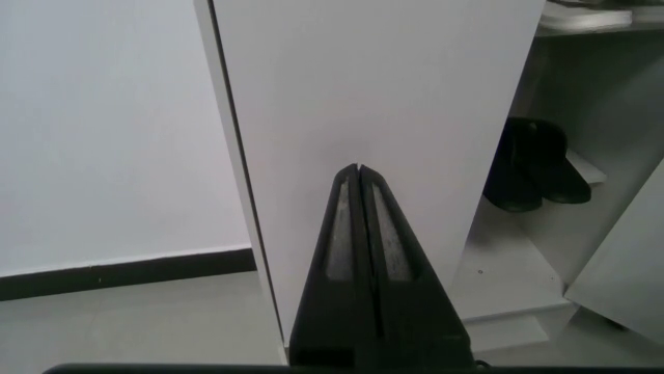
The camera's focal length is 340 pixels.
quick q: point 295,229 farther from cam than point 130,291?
No

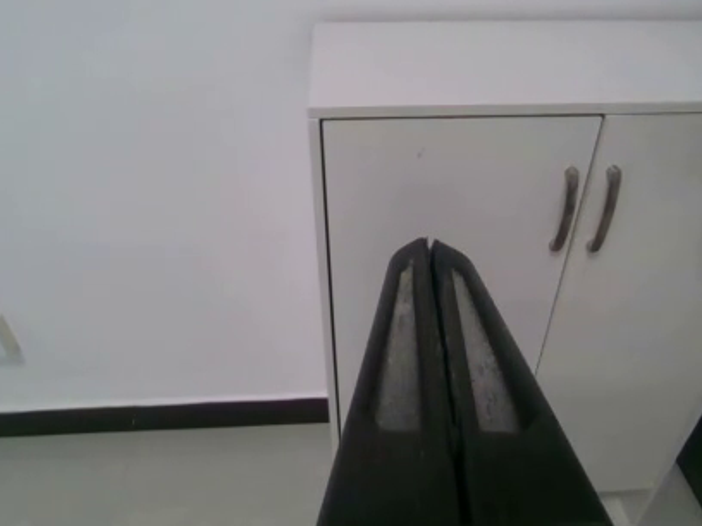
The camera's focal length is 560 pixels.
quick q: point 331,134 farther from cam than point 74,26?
No

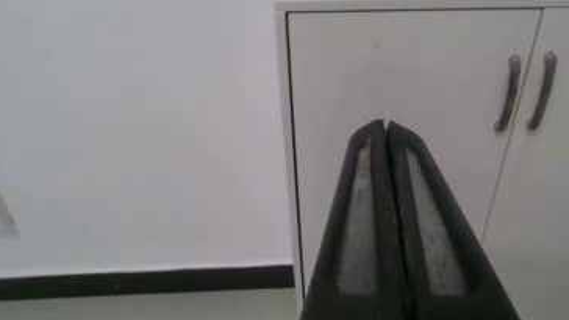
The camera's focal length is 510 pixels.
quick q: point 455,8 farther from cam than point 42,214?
No

